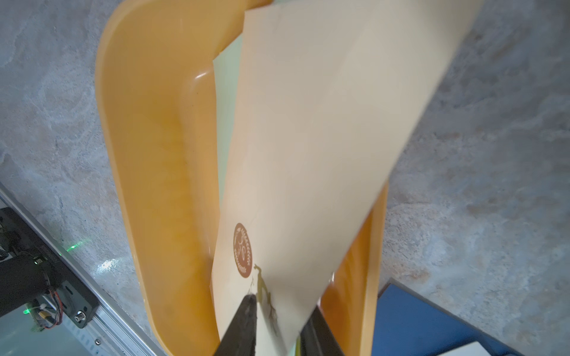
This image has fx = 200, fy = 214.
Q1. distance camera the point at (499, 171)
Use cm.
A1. 12.8 cm

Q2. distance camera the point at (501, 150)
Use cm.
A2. 12.5 cm

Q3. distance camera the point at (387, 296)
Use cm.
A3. 16.9 cm

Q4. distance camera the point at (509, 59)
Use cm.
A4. 11.5 cm

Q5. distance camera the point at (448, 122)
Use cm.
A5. 12.9 cm

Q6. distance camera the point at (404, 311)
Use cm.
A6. 16.7 cm

